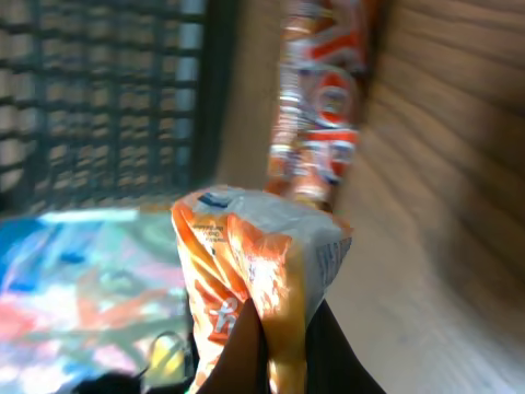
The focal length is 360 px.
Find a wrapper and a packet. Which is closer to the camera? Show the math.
Wrapper: pixel (325, 65), depth: about 15.9 cm
Packet: pixel (264, 246), depth: about 7.1 cm
Depths: 7.1 < 15.9
Answer: packet
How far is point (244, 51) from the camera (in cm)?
38.0
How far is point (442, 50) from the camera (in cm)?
13.2
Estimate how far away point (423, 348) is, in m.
0.138
